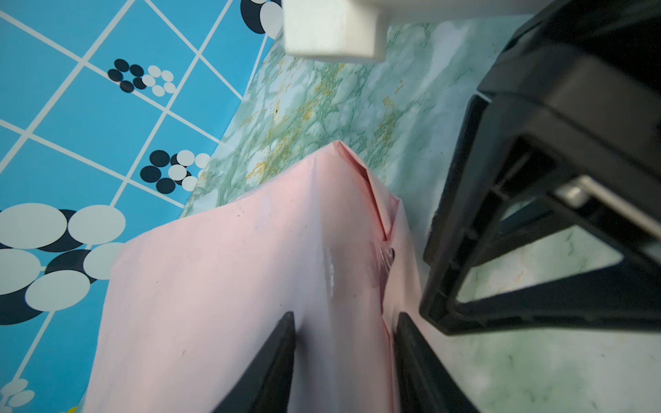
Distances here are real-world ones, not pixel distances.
Question: Report the point-to-point distance between point (123, 102) and point (243, 231).
Answer: 33.1 cm

Question: Distance from camera: which is greater, point (507, 353) or point (127, 83)?
Answer: Point (127, 83)

Question: Is point (324, 238) farther from the camera than point (123, 102)?
Answer: No

